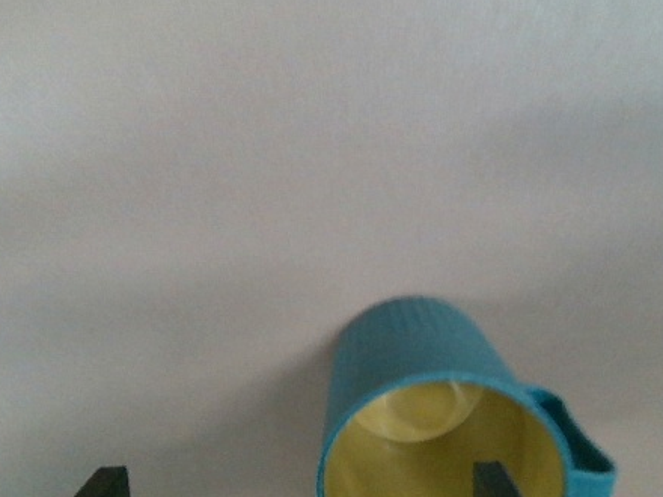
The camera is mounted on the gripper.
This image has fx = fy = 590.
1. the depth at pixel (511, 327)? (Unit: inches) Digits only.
10.7
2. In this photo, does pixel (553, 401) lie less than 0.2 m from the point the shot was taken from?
No.
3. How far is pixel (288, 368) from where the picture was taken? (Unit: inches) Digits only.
11.0
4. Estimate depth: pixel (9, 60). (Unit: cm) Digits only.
25.7
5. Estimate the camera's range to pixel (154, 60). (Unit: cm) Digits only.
25.5
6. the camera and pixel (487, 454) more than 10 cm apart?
Yes.
